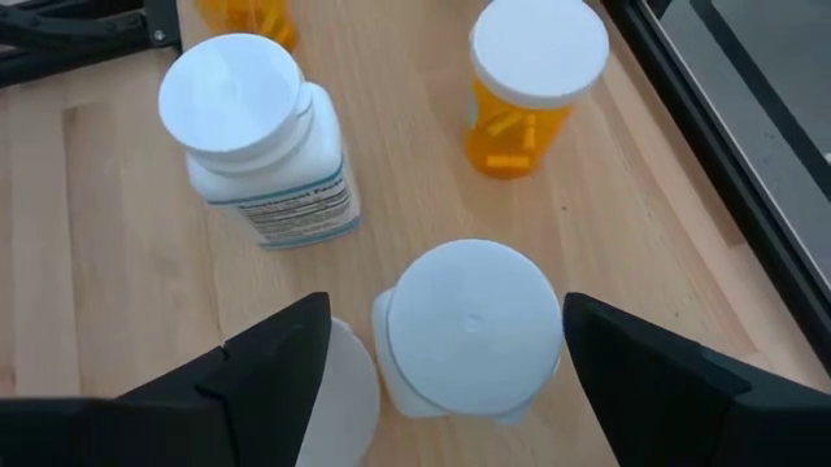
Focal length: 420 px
Q: Coming at the orange medicine bottle located at (538,38) from the same side as the white bottle located at (249,117): is that the left or right in the camera image?
Options: left | right
A: left
Q: Scanning the photo from top to bottom, do you reach the round white cap located at (474,319) after the white bottle located at (249,117)?
Options: yes | no
A: yes
Q: Would shifting the gripper to the right, as the camera sees it, shrink its sideways misalignment with the white bottle located at (249,117)?
Options: no | yes
A: no
Q: Making a collage where they overlap and the real depth order is kept, which of the orange medicine bottle located at (538,38) or the round white cap located at (474,319) goes in front?
Options: the orange medicine bottle | the round white cap
A: the round white cap
Q: If the gripper always grabs whichever remaining object is closest to the camera, would it grab the orange medicine bottle located at (538,38) earlier than the round white cap located at (474,319)?
Options: no | yes
A: no
Q: With a dark bar growing down from the image's top, would the white bottle located at (249,117) stay uncovered longer than the orange medicine bottle located at (538,38)?
Options: yes | no
A: yes
